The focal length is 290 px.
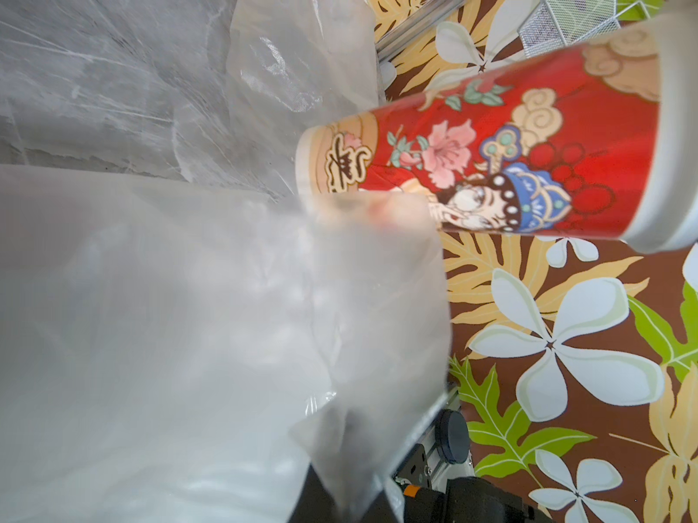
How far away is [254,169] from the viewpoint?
0.31 meters

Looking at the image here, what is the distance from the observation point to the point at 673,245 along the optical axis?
104mm

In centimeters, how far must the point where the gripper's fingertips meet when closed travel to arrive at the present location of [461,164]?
10.6

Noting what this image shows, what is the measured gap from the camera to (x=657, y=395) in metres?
0.45

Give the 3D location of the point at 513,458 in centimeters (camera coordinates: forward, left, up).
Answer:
(57.1, -31.0, -34.9)

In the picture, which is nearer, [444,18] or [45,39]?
[45,39]

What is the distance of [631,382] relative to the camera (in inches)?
18.41

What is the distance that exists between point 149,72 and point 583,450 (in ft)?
2.49

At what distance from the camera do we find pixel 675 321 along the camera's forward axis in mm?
438

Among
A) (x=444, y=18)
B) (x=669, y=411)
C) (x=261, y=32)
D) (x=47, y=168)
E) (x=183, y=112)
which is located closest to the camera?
(x=47, y=168)

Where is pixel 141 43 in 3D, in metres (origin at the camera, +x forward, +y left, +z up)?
(0.242, 0.176, 0.173)

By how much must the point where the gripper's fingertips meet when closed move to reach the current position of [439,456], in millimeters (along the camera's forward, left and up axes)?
(419, -158, -265)

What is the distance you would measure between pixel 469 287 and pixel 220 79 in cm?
54.1

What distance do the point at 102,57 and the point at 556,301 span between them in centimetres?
66.0

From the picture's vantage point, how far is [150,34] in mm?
249

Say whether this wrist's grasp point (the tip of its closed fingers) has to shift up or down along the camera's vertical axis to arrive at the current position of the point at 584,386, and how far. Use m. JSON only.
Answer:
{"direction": "down", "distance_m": 0.143}

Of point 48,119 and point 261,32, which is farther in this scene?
point 261,32

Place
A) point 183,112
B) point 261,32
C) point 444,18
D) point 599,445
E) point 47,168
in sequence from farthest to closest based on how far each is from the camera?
point 444,18
point 599,445
point 261,32
point 183,112
point 47,168

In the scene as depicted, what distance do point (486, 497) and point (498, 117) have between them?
347 mm

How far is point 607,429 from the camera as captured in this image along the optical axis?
19.13 inches

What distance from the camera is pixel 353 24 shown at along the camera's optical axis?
43.4cm

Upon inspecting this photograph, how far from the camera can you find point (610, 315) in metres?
0.48

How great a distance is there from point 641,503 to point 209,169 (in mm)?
740

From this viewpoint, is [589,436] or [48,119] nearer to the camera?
[48,119]

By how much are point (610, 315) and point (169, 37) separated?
67.5 centimetres

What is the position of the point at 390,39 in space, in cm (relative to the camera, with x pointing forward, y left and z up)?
(67.2, -9.4, 47.7)

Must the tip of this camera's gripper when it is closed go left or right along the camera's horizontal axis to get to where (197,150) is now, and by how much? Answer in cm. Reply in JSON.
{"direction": "left", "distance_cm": 13.6}
